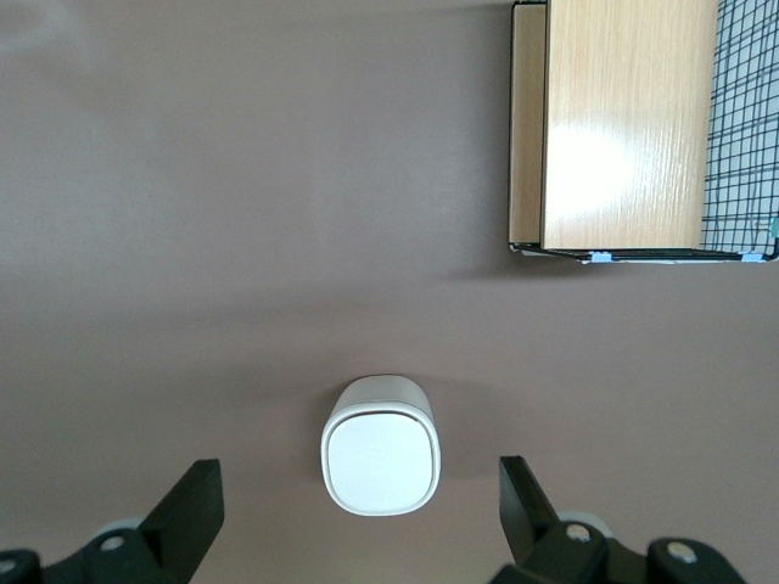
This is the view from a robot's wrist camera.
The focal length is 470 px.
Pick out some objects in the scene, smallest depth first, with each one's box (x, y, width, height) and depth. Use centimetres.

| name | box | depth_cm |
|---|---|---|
| black wire mesh basket | [701, 0, 78, 260] | 41.3 |
| light wooden shelf | [510, 0, 208, 249] | 44.5 |

